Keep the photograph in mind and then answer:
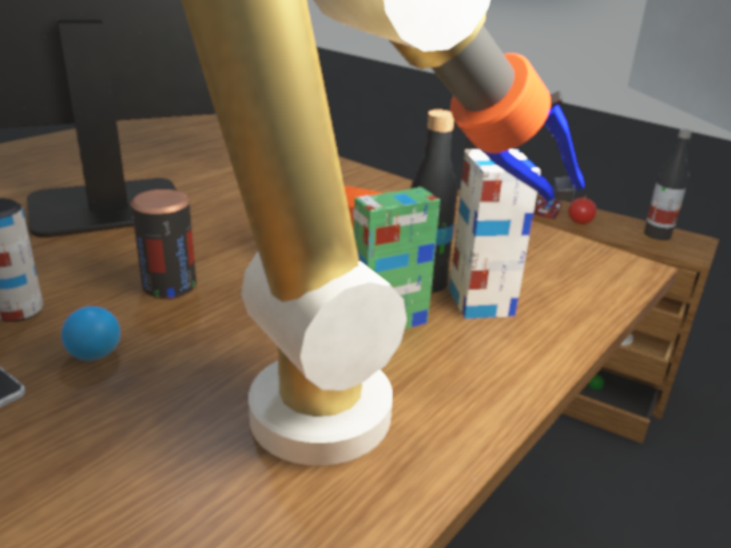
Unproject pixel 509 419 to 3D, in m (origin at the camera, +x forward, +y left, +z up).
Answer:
(0.674, -0.145, -0.146)

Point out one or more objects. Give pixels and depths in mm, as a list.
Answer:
- ball (90,333): 703 mm
- can (4,258): 752 mm
- box (400,245): 747 mm

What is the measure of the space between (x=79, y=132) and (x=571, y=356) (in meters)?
0.74

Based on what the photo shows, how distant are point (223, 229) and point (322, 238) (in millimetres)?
541

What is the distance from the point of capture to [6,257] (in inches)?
29.61

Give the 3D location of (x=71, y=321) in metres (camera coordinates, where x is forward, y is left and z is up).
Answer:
(0.708, 0.300, -0.048)

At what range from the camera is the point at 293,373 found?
0.60 metres

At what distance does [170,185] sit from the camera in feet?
3.77

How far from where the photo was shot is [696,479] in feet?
5.67

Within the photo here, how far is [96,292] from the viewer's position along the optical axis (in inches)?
33.78

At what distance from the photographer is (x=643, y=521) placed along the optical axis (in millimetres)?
1602

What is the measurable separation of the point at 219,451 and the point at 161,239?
291 mm

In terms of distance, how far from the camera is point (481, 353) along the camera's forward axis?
771 mm

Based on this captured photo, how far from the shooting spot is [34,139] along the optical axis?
134.6 centimetres
